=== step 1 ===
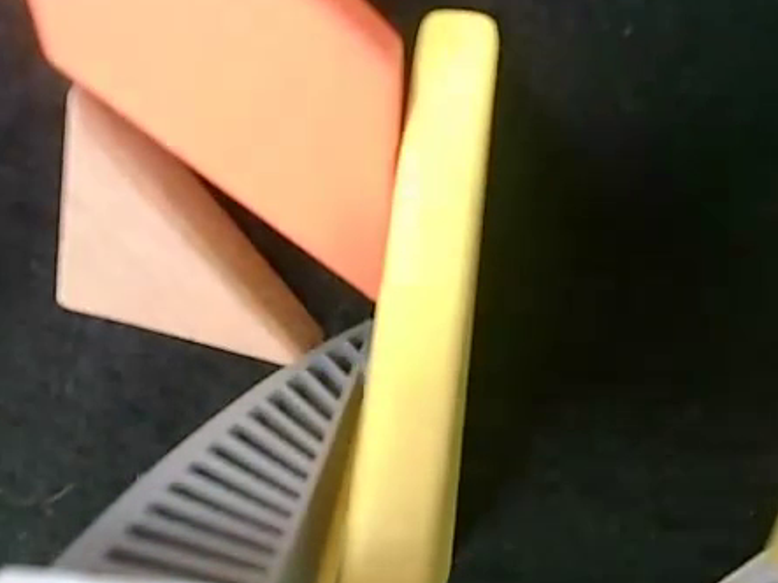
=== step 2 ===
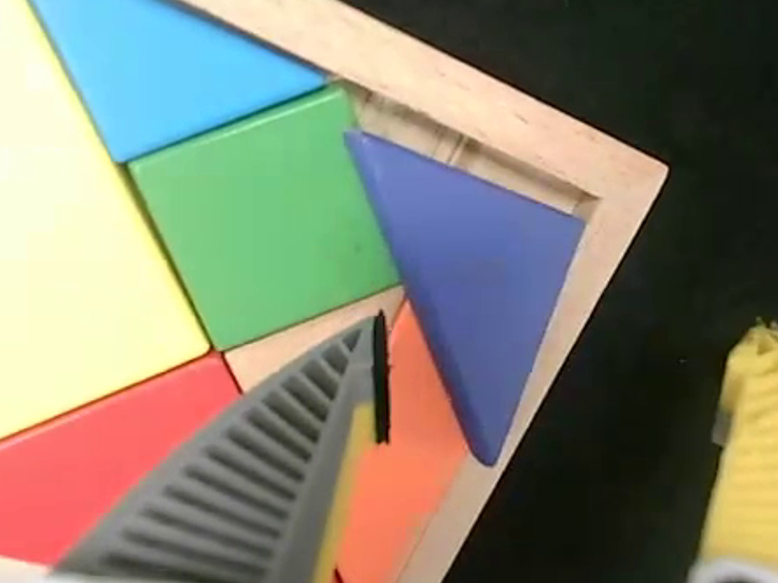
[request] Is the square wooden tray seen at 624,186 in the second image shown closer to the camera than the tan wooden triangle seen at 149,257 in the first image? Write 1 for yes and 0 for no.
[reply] 0
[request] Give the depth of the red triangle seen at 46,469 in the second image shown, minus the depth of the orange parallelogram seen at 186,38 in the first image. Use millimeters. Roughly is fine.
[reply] 56
